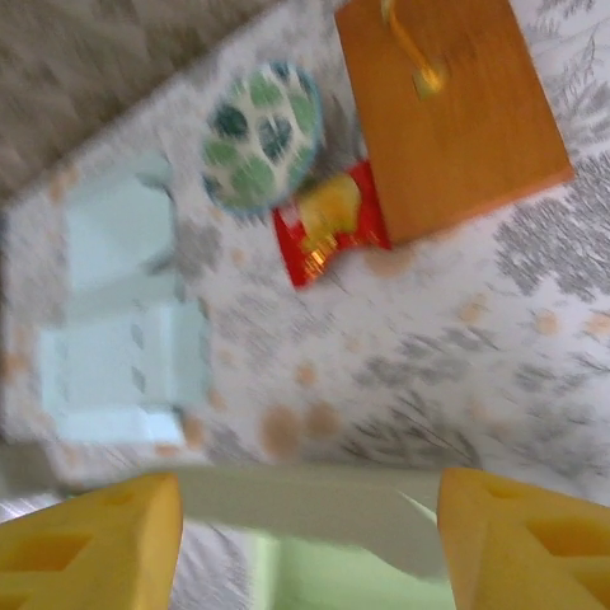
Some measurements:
Looking down the gripper's axis, the fingertips are behind the wooden block near [459, 151] by 267 millimeters.
For the fingers to line up with the wooden block near [459, 151], the hand should shift 103 millimeters right.
The leaf-patterned bowl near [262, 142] lies roughly 390 millimeters from the fingertips.
For the arm to point straight at the wooden block near [459, 151], its up/down shift in the gripper's own frame is 25 millimeters up.
In this image, the red snack packet sits on the gripper's right.
